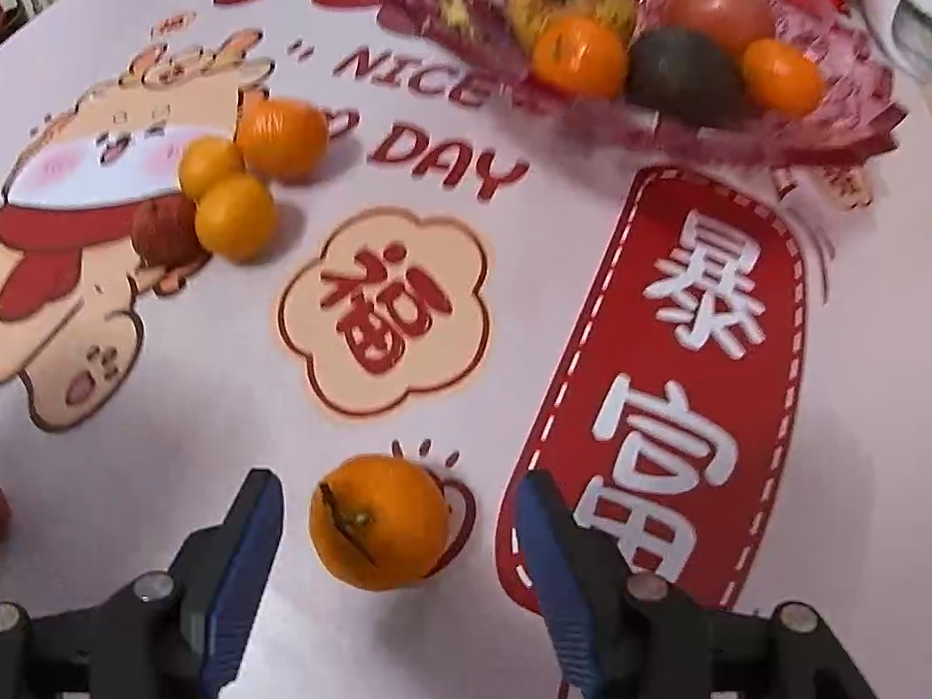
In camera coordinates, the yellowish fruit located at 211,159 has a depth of 21.8 centimeters.
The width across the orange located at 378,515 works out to 3.8 centimeters.
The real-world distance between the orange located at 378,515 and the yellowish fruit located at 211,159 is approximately 16.7 centimeters.
